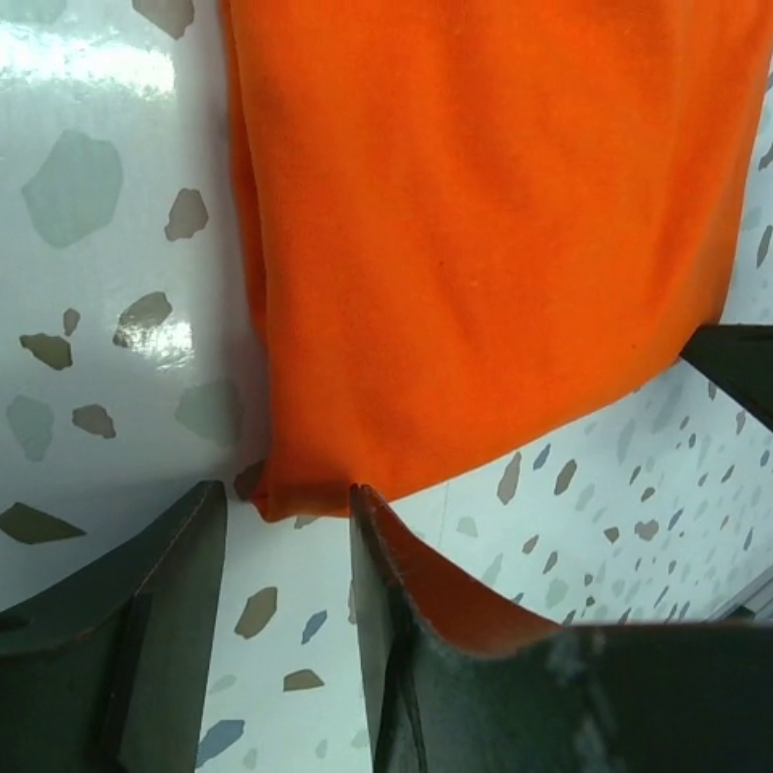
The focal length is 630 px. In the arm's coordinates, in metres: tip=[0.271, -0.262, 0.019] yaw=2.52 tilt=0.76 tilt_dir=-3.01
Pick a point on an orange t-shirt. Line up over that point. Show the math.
Orange t-shirt: pixel (490, 192)
Where the gripper would land: (275, 488)
Error right in the image: about 0.057 m
Error up in the image: about 0.067 m
Image right, in the arm's axes = (cos(yaw), sin(yaw)) = (cos(2.52), sin(2.52)) = (-0.813, 0.582)
Image up, in the arm's axes = (-sin(yaw), cos(yaw)) = (-0.582, -0.813)
Move = error right * image right + error up * image up = 0.057 * (-0.813, 0.582) + 0.067 * (-0.582, -0.813) = (-0.085, -0.021) m
Target = tip + move = (0.271, -0.262) + (-0.085, -0.021) = (0.186, -0.283) m
Distance to move = sqrt((-0.085)^2 + (-0.021)^2) = 0.088 m
Already lined up (within 0.02 m)? 0.088 >= 0.02, so no
